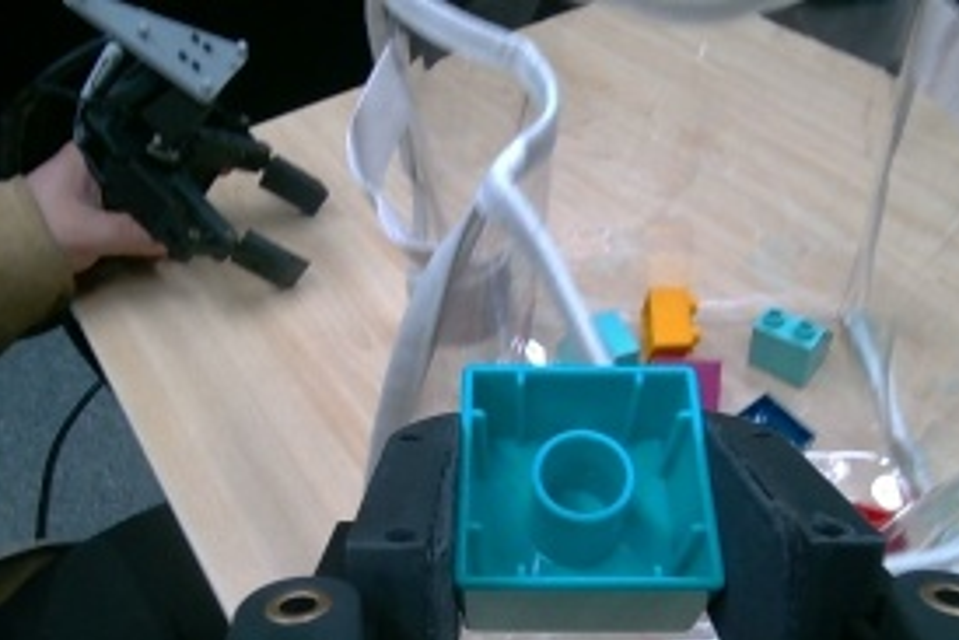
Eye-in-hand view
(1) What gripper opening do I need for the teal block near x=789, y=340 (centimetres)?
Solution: 3.6 cm
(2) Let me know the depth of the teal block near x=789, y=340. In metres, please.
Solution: 0.372 m
